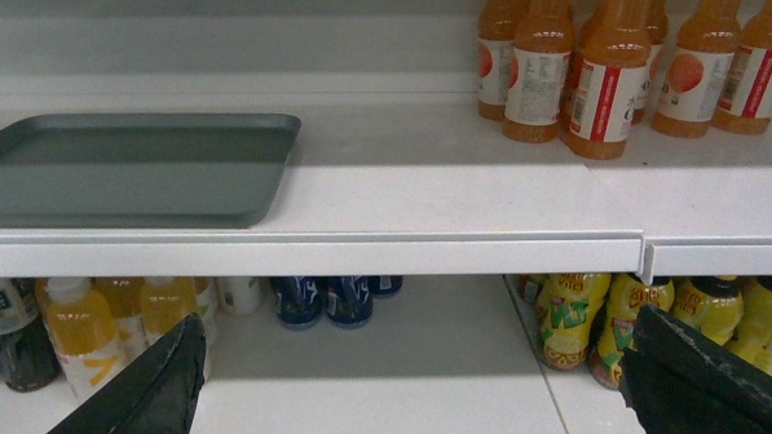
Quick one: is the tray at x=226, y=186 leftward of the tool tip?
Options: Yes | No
Yes
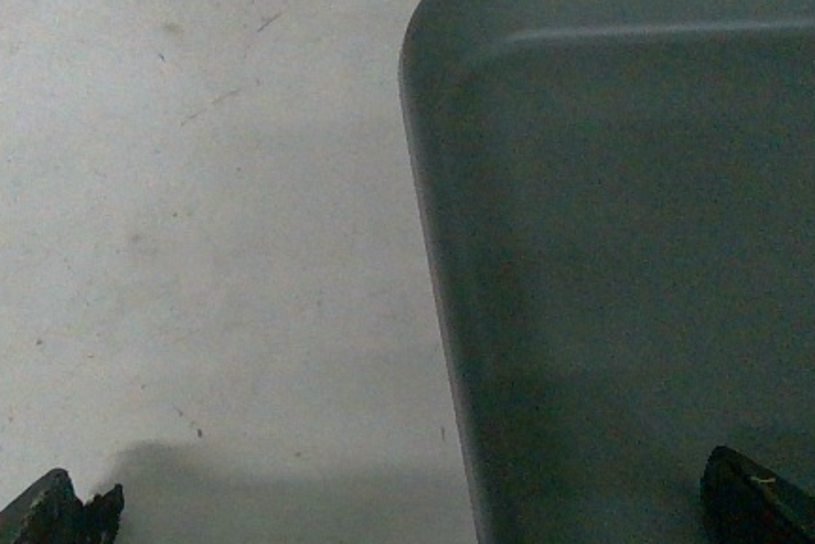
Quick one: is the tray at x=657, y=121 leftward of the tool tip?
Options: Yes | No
No
